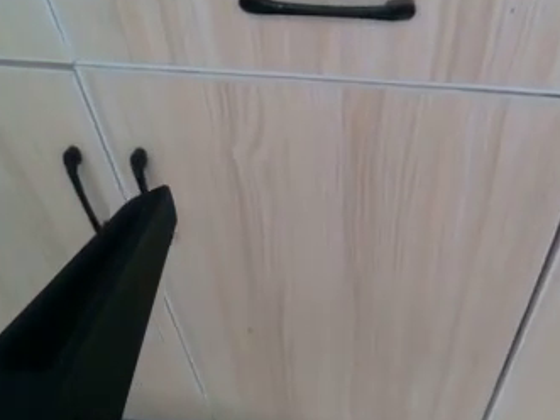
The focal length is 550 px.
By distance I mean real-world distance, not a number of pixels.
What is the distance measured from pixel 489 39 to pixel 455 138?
86 millimetres

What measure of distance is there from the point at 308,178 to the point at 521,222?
0.635ft

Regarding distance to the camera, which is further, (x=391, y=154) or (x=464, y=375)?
(x=464, y=375)

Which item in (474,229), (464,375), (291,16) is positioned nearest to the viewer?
(291,16)

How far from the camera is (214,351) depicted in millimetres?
772

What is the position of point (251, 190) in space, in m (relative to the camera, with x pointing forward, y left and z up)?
(0.509, 0.025, 0.017)

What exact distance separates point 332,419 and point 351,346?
0.821 ft

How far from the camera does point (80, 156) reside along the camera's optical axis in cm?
52.2

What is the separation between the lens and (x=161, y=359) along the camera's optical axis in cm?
83.6

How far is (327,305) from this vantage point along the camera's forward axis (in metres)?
0.63

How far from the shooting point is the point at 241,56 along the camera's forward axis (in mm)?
404

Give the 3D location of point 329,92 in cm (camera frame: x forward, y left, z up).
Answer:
(41.1, -3.7, 8.7)

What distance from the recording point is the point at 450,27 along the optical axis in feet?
1.15

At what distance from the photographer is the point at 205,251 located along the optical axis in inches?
23.42

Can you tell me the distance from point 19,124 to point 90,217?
0.11 meters

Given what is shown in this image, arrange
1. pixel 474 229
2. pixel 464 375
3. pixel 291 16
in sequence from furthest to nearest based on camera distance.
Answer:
pixel 464 375, pixel 474 229, pixel 291 16

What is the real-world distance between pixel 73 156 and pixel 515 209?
1.290ft

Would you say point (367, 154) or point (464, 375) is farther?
point (464, 375)

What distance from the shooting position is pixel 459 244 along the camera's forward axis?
20.01 inches

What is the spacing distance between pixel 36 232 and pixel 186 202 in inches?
8.14

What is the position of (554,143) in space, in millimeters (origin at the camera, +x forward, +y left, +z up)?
(401, -210, 51)

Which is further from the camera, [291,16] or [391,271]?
[391,271]

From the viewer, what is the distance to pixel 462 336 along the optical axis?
625 mm
